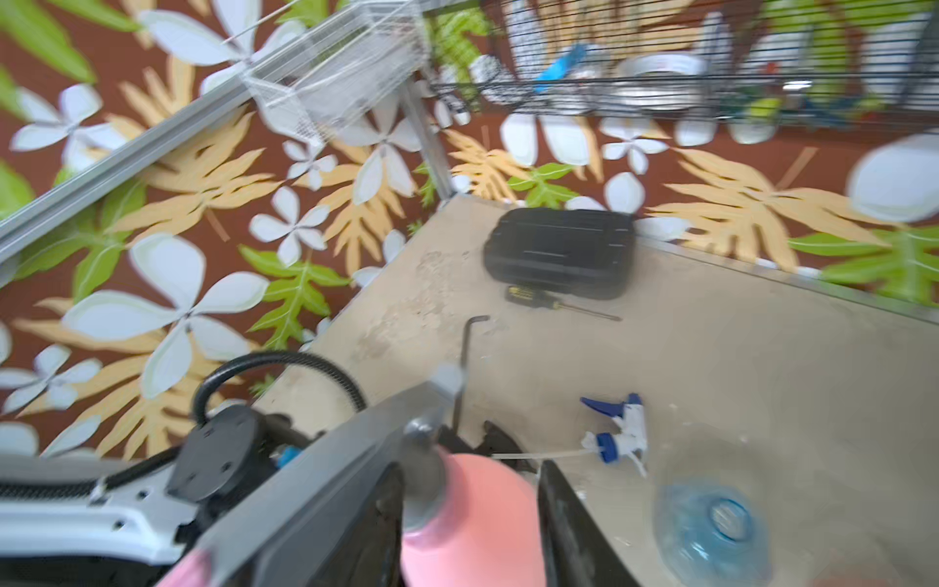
Q1. 9 cm of clearance, enough for the black case?
A1. No

Q2. Estimate the physical length of the black case from the picture. In cm, please.
A2. 24.2

